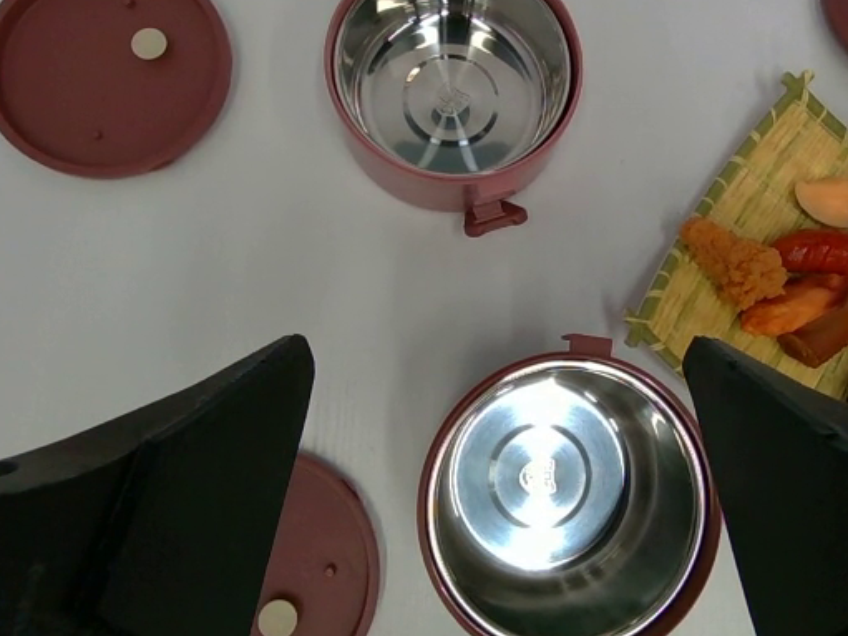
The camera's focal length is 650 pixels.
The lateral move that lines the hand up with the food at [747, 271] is 14.2cm right.
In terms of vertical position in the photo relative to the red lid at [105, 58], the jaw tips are further down.
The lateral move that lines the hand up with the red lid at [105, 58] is 25.3cm left.
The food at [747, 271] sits 38.6cm from the camera.
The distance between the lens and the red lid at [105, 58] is 39.8cm.
